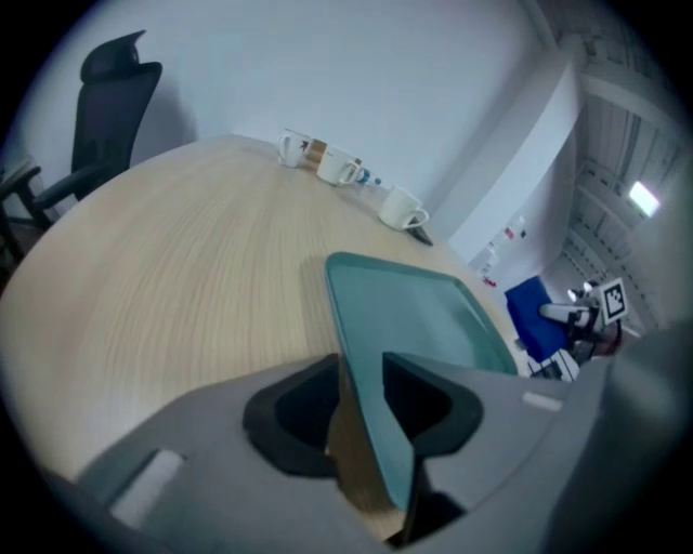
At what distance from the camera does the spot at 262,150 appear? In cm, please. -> 41.7cm
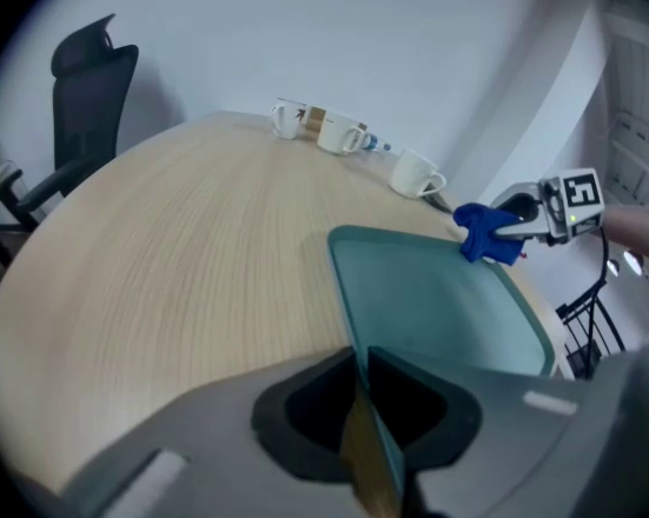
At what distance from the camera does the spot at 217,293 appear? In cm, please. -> 11.1cm
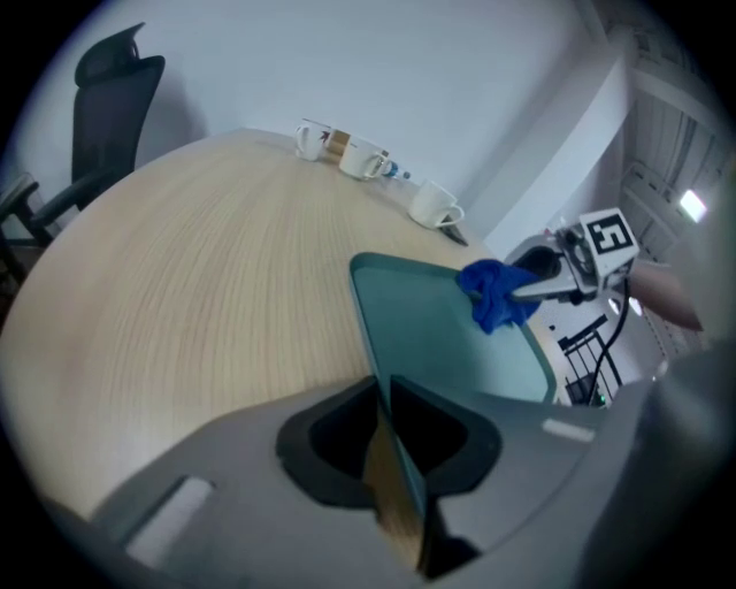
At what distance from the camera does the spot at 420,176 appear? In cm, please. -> 79.1cm
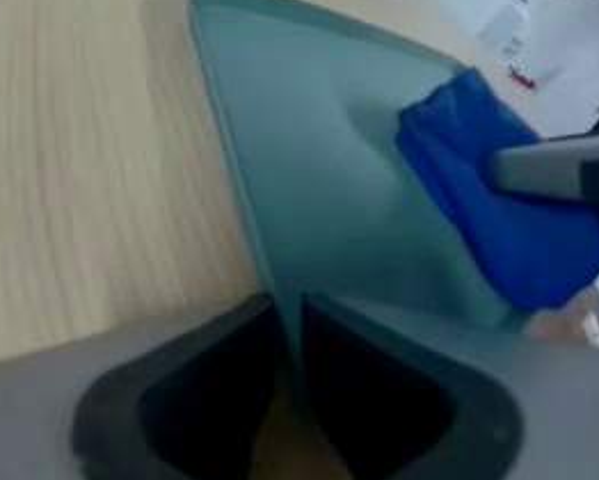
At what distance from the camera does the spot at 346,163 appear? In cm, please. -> 17.5cm
